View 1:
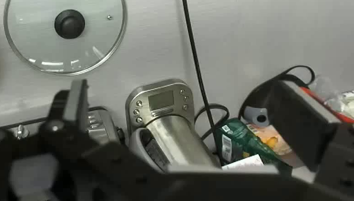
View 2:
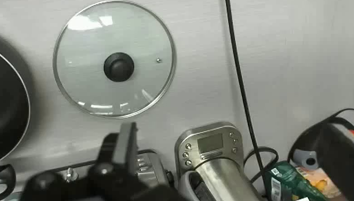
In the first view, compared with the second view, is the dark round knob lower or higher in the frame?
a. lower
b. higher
b
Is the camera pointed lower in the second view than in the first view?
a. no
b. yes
a
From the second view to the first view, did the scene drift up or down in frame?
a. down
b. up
b
